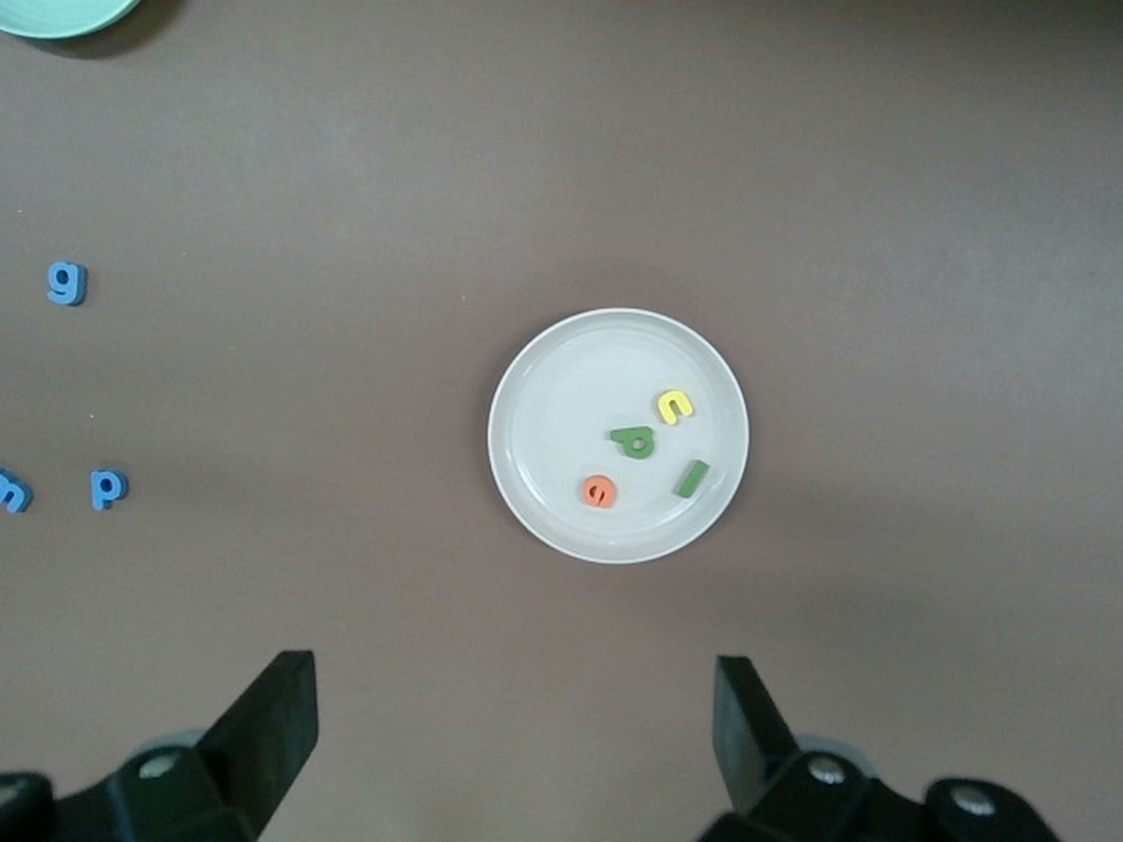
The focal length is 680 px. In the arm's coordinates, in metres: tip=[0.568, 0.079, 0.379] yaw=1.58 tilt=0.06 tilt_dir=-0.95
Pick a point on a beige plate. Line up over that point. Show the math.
Beige plate: at (544, 483)
Going straight down, the gripper lands at: (569, 428)
Offset right in the picture ≈ -0.020 m
Offset up in the picture ≈ -0.044 m
Picture right, in the arm's axes = (cos(yaw), sin(yaw)) = (cos(1.58), sin(1.58)) = (-0.009, 1.000)
Picture up, in the arm's axes = (-sin(yaw), cos(yaw)) = (-1.000, -0.009)
Move = offset right × picture right + offset up × picture up = -0.020 × (-0.009, 1.000) + (-0.044) × (-1.000, -0.009) = (0.044, -0.020) m
New position = tip + move = (0.568, 0.079) + (0.044, -0.020) = (0.612, 0.059) m
Length of the move = √(0.044² + (-0.020)²) = 0.048 m
Already lined up (within 0.02 m)? 0.048 ≥ 0.02, so no
